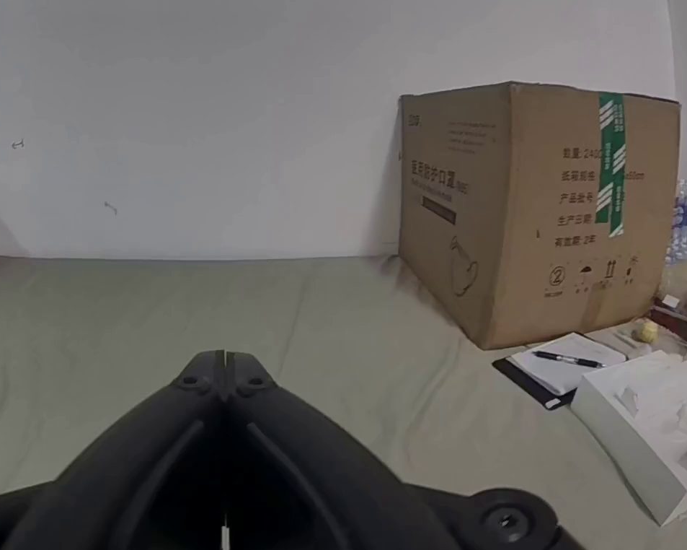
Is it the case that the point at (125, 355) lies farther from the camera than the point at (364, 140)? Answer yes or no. No
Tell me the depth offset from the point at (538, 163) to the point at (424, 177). The point at (424, 177) sits deeper in the scene than the point at (538, 163), by 39.3 centimetres.
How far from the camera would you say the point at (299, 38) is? The depth of the point at (299, 38) is 106.1 centimetres.
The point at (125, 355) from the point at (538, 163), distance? The distance from the point at (125, 355) to the point at (538, 163) is 82.6 centimetres.
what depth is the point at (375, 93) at The point at (375, 93) lies at roughly 116.7 centimetres from the camera.
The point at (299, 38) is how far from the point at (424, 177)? Straight-line distance, the point at (424, 177) to the point at (299, 38): 54.1 centimetres.
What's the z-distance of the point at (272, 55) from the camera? The distance from the camera to the point at (272, 55) is 106.2 centimetres.
